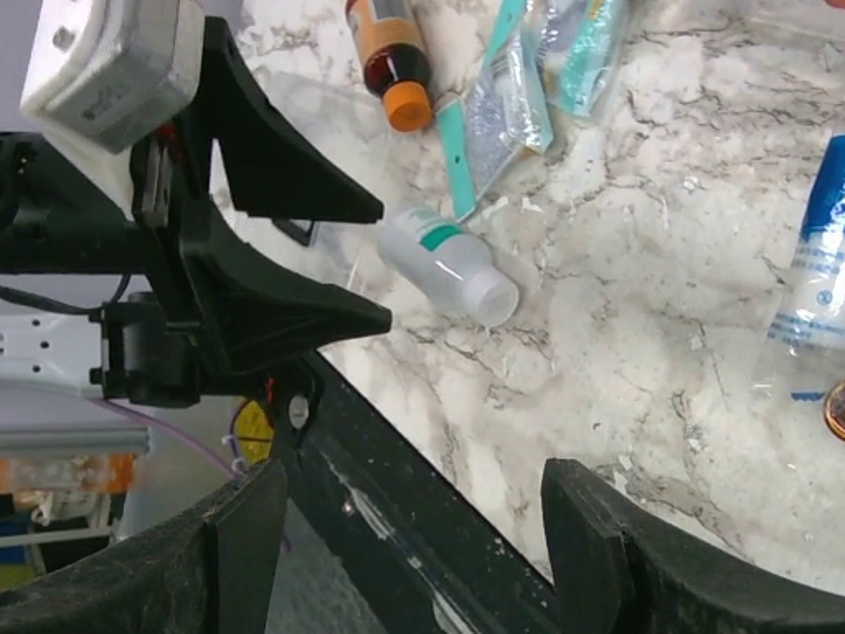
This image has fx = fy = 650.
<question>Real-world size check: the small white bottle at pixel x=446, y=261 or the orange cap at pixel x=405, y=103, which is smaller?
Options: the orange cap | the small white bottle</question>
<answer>the orange cap</answer>
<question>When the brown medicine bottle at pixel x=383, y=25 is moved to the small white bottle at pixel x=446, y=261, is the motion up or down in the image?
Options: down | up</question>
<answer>down</answer>
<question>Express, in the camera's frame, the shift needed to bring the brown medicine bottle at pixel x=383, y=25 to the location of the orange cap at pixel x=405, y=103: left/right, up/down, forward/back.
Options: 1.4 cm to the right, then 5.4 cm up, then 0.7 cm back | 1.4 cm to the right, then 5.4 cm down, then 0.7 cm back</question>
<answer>1.4 cm to the right, then 5.4 cm down, then 0.7 cm back</answer>
